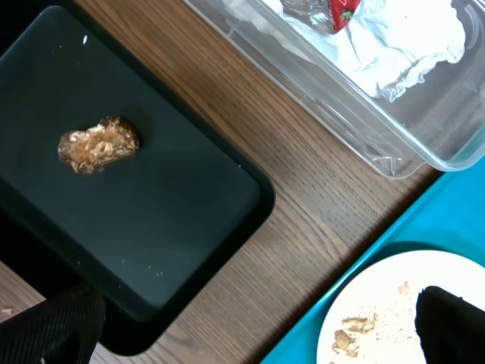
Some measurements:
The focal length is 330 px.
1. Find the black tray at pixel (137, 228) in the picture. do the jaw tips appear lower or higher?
In the picture, the jaw tips appear lower than the black tray at pixel (137, 228).
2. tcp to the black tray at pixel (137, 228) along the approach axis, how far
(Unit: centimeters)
Still 18 centimeters.
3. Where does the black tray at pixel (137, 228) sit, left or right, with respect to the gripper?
Left, no doubt.
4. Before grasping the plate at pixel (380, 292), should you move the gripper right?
yes
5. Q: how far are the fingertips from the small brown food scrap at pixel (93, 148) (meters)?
It measures 0.23 meters.
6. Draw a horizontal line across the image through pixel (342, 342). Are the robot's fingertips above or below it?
The robot's fingertips appear above pixel (342, 342) in the image.
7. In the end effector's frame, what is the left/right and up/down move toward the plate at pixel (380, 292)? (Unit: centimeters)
It's 11 centimeters right and 15 centimeters down.
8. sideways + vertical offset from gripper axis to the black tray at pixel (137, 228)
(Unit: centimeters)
Shift 11 centimeters left and 9 centimeters down.
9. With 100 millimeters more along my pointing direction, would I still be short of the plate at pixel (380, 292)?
yes
